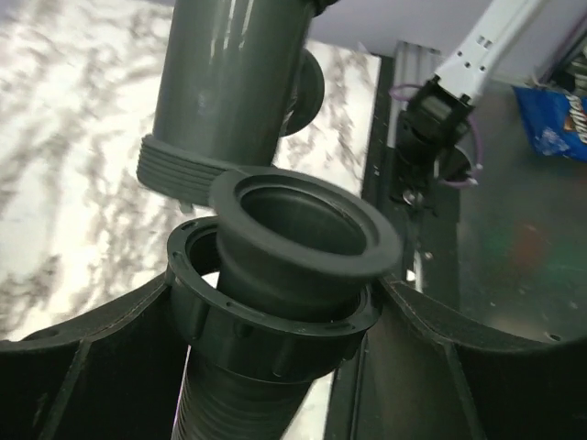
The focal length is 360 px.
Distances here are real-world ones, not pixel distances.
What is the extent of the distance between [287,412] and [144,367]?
0.053 m

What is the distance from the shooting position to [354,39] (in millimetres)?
762

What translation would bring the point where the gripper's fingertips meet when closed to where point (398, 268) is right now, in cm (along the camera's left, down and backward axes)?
(-15.3, 4.4, -36.3)

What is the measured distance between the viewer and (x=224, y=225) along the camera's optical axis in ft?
0.281

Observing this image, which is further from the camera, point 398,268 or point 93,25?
point 93,25

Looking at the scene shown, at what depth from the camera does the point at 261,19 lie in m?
0.117

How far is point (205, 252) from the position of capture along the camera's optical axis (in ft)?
0.410

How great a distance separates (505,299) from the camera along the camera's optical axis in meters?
0.505

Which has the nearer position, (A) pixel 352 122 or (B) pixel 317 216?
(B) pixel 317 216

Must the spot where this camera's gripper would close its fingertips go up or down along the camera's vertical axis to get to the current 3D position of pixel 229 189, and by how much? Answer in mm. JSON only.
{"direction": "up", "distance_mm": 28}

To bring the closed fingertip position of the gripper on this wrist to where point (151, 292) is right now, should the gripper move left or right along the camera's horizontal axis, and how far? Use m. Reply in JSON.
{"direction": "left", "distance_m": 0.037}

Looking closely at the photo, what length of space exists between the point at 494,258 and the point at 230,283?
0.543 m

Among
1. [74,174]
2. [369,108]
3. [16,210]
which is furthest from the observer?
[369,108]

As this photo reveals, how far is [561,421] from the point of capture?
0.042 meters

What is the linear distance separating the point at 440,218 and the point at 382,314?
1.607 ft

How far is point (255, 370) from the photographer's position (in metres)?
0.092

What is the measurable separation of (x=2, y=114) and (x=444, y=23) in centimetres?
79.9

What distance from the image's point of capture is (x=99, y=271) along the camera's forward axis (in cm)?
45.8

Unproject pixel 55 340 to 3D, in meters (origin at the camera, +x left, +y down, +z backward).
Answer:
(0.048, 0.023, -0.071)

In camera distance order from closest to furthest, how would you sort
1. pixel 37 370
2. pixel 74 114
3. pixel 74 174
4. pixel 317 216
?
pixel 37 370
pixel 317 216
pixel 74 174
pixel 74 114

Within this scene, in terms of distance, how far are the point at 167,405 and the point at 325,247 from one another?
0.232 ft

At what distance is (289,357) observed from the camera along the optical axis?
0.090 m

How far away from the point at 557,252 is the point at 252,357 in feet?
2.037

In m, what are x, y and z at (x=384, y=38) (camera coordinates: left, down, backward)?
(-0.187, -0.392, -0.750)

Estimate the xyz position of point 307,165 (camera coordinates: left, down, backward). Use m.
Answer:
(-0.019, -0.095, -0.579)

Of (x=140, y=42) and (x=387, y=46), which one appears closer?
(x=140, y=42)

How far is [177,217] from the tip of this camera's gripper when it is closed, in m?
0.394
